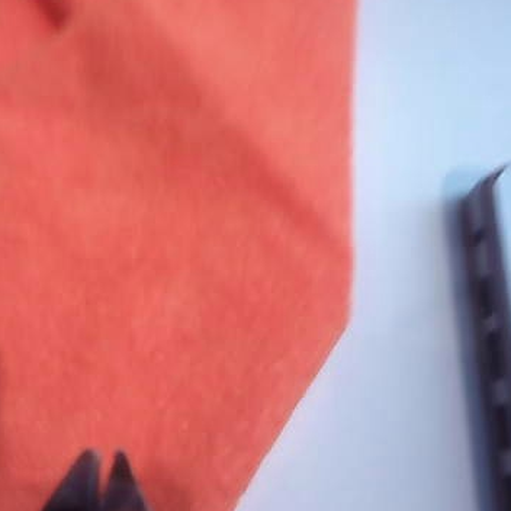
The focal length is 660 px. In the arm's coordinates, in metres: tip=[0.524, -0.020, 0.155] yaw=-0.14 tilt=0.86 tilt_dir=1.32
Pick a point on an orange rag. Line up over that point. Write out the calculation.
Orange rag: at (86, 251)
Spot straight below the gripper: (86, 464)
Offset right in the picture ≈ -0.004 m
Offset up in the picture ≈ 0.060 m
Picture right, in the arm's axes = (cos(yaw), sin(yaw)) = (cos(-0.14), sin(-0.14)) = (0.990, -0.140)
Picture up, in the arm's axes = (-sin(yaw), cos(yaw)) = (0.140, 0.990)
Move = offset right × picture right + offset up × picture up = -0.004 × (0.990, -0.140) + 0.060 × (0.140, 0.990) = (0.004, 0.060) m
Goal = tip + move = (0.524, -0.020) + (0.004, 0.060) = (0.528, 0.040) m
Distance to move = √(0.004² + 0.060²) = 0.060 m
Lined up already (within 0.02 m)? 0.060 ≥ 0.02, so no
